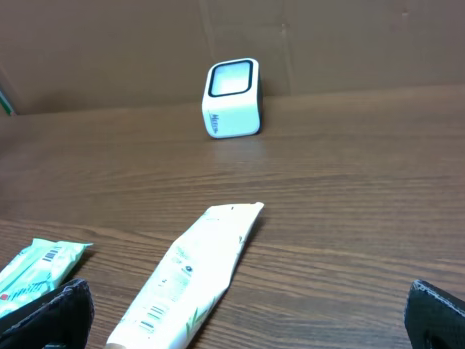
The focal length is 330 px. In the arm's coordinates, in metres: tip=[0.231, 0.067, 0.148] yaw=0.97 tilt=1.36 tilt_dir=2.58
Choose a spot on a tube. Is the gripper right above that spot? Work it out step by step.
Tube: pixel (186, 285)
Spot straight below the gripper: below the image
Offset right in the image ≈ -0.079 m
Offset up in the image ≈ 0.108 m
Image right, in the arm's axes = (cos(yaw), sin(yaw)) = (cos(0.97), sin(0.97)) = (0.565, 0.825)
Image up, in the arm's axes = (-sin(yaw), cos(yaw)) = (-0.825, 0.565)
Move = offset right × image right + offset up × image up = -0.079 × (0.565, 0.825) + 0.108 × (-0.825, 0.565) = (-0.134, -0.004) m
New position = tip + move = (0.231, 0.067) + (-0.134, -0.004) = (0.097, 0.063) m
Distance to move = √((-0.134)² + (-0.004)²) = 0.134 m
Lined up (within 0.02 m)? 0.134 ≥ 0.02, so no
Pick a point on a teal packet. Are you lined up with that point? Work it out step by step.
Teal packet: pixel (31, 276)
Spot straight below the gripper: below the image
Offset right in the image ≈ -0.251 m
Offset up in the image ≈ 0.145 m
Image right, in the arm's axes = (cos(yaw), sin(yaw)) = (cos(0.97), sin(0.97)) = (0.565, 0.825)
Image up, in the arm's axes = (-sin(yaw), cos(yaw)) = (-0.825, 0.565)
Move = offset right × image right + offset up × image up = -0.251 × (0.565, 0.825) + 0.145 × (-0.825, 0.565) = (-0.261, -0.125) m
New position = tip + move = (0.231, 0.067) + (-0.261, -0.125) = (-0.030, -0.058) m
Distance to move = √((-0.261)² + (-0.125)²) = 0.289 m
Lined up (within 0.02 m)? 0.289 ≥ 0.02, so no
